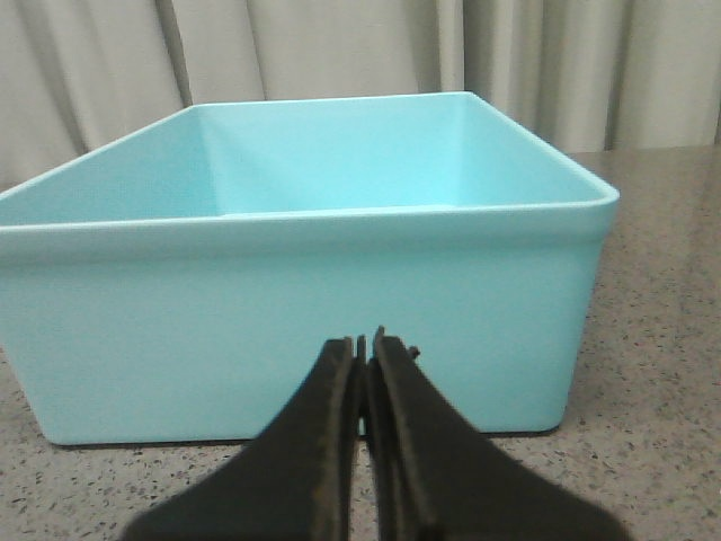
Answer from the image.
> Work out whether pixel <61, 59> or the blue box at <305, 327> is the more distant one.
Pixel <61, 59>.
> What's the depth to pixel <95, 23>? Report lengths in inches. No need to be exact.
Roughly 24 in.
> What's the extra depth of pixel <621, 126> beyond pixel <683, 373>? Report lengths in inches. No need to be exact.
Roughly 17 in.
> Compute the depth of pixel <140, 304> in camera coordinates. Report lengths in inches. No need to be exact.
Roughly 8 in.
> Could you estimate how far pixel <161, 63> is from the camera? Report lengths in inches. No need to be exact.
Roughly 25 in.
> How far are the blue box at <305, 327> and pixel <61, 59> from each other? Report lengths in inches. No need to be exact.
Roughly 23 in.
> Work out how far pixel <140, 304> is from pixel <621, 126>. Report lengths in inches. No need to be exact.
Roughly 26 in.
